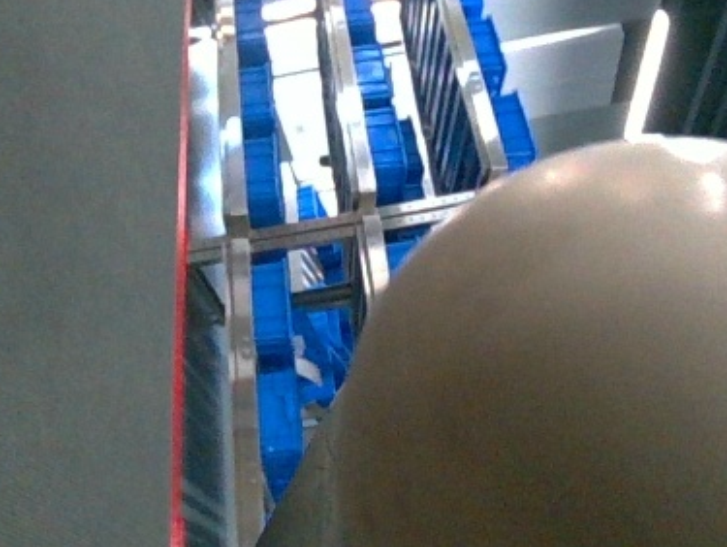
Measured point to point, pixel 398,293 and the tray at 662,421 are 1.1 inches apart.
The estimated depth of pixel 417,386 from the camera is 2.7 inches.
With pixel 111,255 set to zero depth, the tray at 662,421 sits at -17.7 inches.
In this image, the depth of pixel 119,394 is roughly 19.1 inches.
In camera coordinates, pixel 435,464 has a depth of 2.7 inches.
